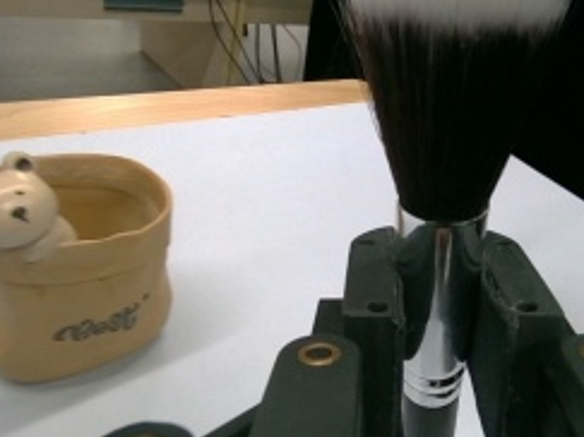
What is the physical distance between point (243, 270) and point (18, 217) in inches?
6.17

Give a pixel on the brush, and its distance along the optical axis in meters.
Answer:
(433, 253), 0.080 meters

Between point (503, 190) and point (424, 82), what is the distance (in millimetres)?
459

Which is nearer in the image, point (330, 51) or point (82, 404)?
point (82, 404)

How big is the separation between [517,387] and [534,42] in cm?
4.8

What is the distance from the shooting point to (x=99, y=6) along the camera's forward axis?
4.752 feet

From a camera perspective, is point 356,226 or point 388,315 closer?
point 388,315

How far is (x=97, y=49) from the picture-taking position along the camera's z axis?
2.100 meters

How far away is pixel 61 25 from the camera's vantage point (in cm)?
221.7

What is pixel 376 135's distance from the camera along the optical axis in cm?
52.8

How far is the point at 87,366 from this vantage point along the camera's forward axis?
24.8 cm

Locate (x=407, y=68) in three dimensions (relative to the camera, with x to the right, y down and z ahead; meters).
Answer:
(0.015, -0.020, 0.068)

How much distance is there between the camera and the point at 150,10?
4.999ft

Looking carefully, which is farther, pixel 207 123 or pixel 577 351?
pixel 207 123

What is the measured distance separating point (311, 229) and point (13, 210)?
0.708 ft

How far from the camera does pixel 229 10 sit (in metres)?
1.638

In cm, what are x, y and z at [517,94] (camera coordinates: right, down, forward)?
(3.0, -1.7, 6.7)

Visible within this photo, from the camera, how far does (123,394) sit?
249 millimetres
